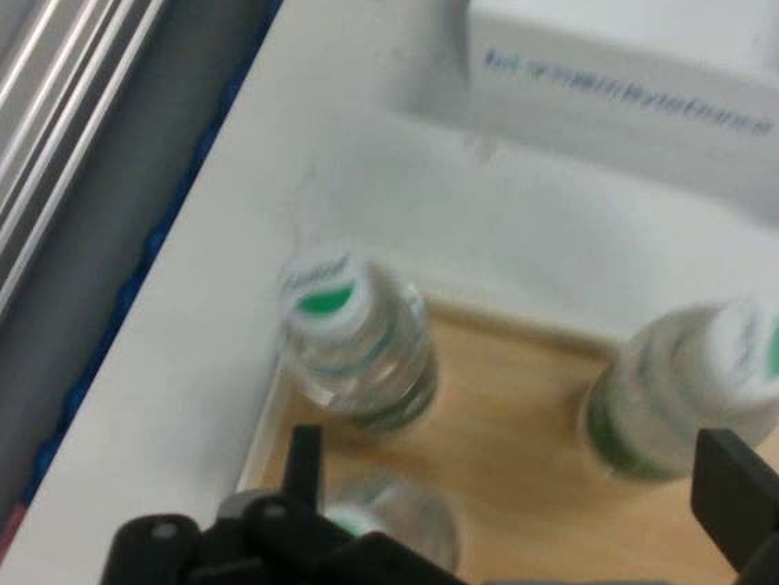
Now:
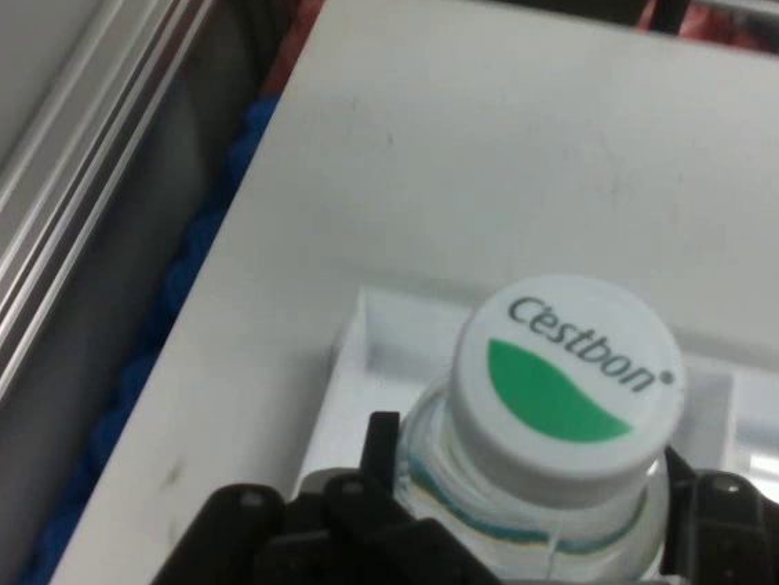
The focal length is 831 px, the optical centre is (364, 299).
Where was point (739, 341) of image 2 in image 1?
out of view
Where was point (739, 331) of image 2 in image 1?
out of view
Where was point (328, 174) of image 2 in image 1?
out of view
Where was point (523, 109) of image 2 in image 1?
out of view
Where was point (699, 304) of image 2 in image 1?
out of view
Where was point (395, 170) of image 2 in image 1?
out of view
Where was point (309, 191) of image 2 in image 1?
out of view
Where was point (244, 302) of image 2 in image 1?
out of view
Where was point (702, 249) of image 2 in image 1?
out of view
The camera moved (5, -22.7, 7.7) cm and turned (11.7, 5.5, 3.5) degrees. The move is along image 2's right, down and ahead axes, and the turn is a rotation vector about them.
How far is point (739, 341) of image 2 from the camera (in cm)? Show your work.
Match in image 1: out of view, so can't triangulate
Depth ≈ 50.3 cm
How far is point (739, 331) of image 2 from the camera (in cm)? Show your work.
Match in image 1: out of view, so can't triangulate
Depth ≈ 50.6 cm
